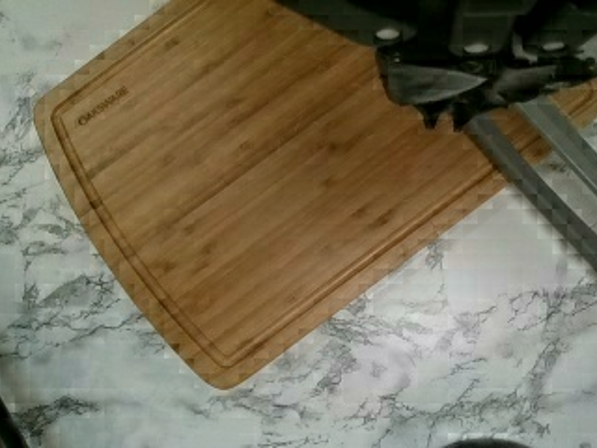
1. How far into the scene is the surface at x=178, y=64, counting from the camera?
19.5 inches
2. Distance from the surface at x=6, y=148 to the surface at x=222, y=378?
10.8 inches
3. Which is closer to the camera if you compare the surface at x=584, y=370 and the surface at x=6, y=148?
the surface at x=584, y=370
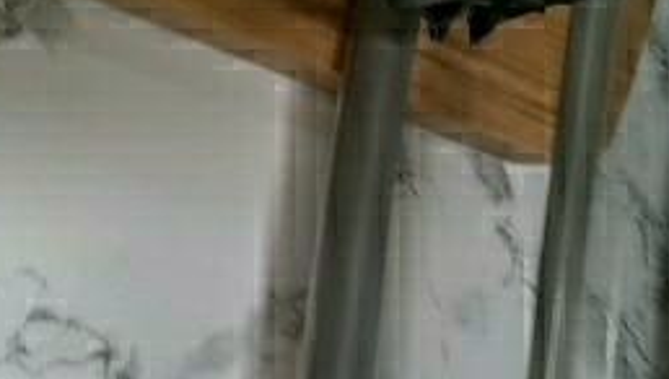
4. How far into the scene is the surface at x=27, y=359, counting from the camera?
7.4 inches
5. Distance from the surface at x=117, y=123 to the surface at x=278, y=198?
2.0 inches
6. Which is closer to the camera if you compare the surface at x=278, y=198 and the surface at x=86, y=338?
the surface at x=86, y=338
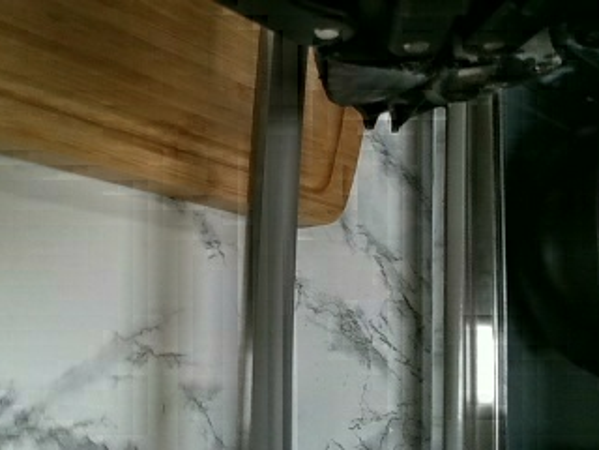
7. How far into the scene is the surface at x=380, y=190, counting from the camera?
13.3 inches
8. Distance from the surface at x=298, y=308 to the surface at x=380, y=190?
3.6 inches
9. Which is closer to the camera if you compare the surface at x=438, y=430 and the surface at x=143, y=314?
the surface at x=143, y=314
